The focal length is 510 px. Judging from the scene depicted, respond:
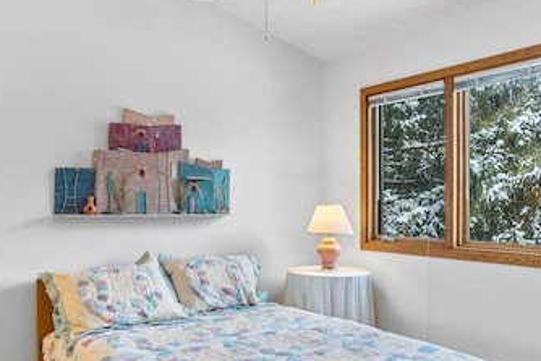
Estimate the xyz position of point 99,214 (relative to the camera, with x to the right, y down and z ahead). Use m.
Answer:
(-1.11, 0.23, 3.26)

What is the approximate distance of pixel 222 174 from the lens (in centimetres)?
382

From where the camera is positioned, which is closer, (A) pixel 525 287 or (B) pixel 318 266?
(A) pixel 525 287

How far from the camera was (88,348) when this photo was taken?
2.43m

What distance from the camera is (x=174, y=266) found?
3.34 meters

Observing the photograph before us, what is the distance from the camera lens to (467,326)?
10.9 feet

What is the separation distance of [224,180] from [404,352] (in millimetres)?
1973

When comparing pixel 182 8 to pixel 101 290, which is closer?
pixel 101 290

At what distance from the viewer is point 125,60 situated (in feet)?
11.5

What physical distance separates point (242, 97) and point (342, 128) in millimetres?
923

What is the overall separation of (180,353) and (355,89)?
2.74 m

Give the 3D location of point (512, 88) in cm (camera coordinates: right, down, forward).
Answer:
(155, -58, 333)

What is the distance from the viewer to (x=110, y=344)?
95.3 inches

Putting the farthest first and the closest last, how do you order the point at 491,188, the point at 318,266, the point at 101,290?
the point at 318,266, the point at 491,188, the point at 101,290

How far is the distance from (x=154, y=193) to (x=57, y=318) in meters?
1.04

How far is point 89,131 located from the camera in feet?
10.9

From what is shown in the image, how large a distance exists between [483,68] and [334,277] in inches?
67.6

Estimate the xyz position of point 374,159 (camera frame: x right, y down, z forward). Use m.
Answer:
(0.86, -0.16, 4.21)

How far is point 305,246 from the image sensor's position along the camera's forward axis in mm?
4328

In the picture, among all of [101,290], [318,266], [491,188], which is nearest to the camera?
[101,290]

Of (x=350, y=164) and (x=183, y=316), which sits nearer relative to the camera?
(x=183, y=316)

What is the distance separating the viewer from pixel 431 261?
361 cm

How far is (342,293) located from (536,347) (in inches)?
50.4
